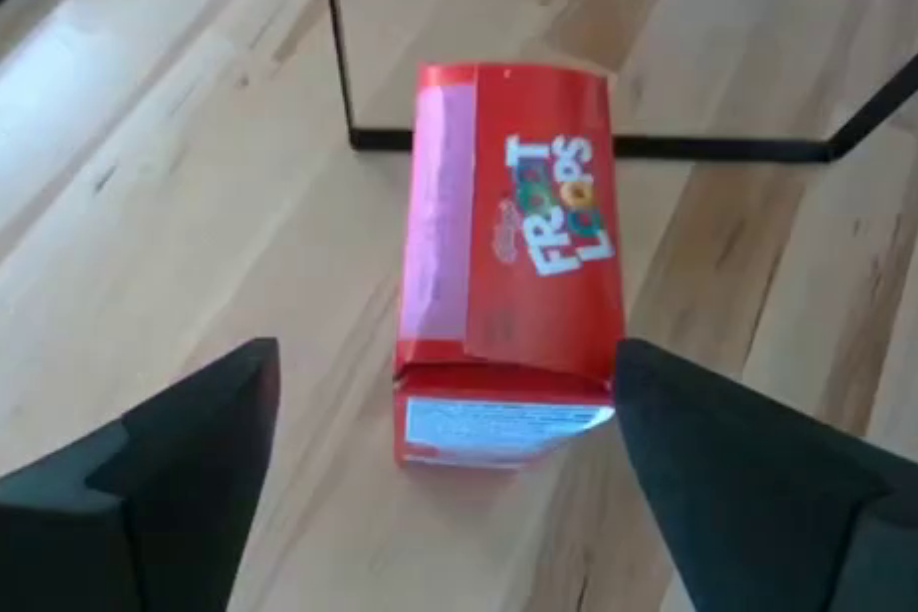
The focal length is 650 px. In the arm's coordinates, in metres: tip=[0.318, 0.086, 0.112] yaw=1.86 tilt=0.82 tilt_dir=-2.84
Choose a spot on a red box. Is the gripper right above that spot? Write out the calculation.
Red box: pixel (508, 335)
Going straight down, the gripper lands at: (456, 371)
Gap right in the picture ≈ 0.009 m
Gap up in the picture ≈ 0.006 m
Picture right, in the arm's axes = (cos(yaw), sin(yaw)) = (cos(1.86), sin(1.86)) = (-0.285, 0.958)
Picture up, in the arm's axes = (-sin(yaw), cos(yaw)) = (-0.958, -0.285)
Move = gap right × picture right + gap up × picture up = 0.009 × (-0.285, 0.958) + 0.006 × (-0.958, -0.285) = (-0.008, 0.007) m
Goal = tip + move = (0.318, 0.086) + (-0.008, 0.007) = (0.310, 0.093) m
Length of the move = √((-0.008)² + 0.007²) = 0.011 m
Lined up (within 0.02 m)? 0.011 < 0.02, so yes
